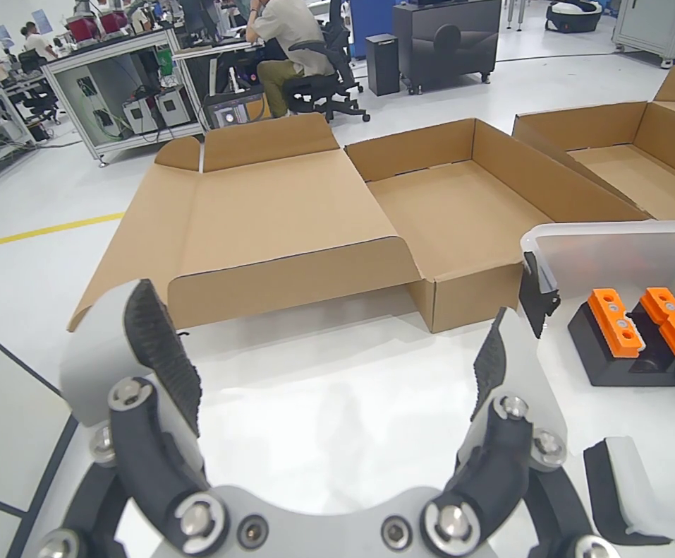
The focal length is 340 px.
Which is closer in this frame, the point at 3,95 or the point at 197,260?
the point at 197,260

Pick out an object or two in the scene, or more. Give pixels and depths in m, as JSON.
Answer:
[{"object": "vise", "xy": [649, 341], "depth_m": 0.243}, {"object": "bin", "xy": [664, 236], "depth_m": 0.242}]

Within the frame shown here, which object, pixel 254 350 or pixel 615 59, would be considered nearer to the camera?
pixel 254 350

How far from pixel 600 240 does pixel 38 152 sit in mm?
5149

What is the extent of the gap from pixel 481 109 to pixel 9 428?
3.334 meters

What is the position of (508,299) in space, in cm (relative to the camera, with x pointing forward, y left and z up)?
(29.9, -15.0, -1.8)

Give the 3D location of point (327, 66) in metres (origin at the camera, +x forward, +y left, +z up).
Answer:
(2.653, 0.077, 1.651)

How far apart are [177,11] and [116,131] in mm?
1143

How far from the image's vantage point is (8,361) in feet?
2.770

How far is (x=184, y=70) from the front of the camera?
2664 mm

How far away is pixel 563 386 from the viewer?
25.9cm

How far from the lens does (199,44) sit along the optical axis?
2.613 meters

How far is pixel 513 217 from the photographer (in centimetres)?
42.8

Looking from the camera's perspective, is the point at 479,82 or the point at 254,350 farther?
the point at 479,82

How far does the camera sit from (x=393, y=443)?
24.5cm

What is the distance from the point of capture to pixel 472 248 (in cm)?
39.5

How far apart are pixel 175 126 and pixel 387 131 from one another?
185.4 cm

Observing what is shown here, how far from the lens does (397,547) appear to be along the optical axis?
0.182ft
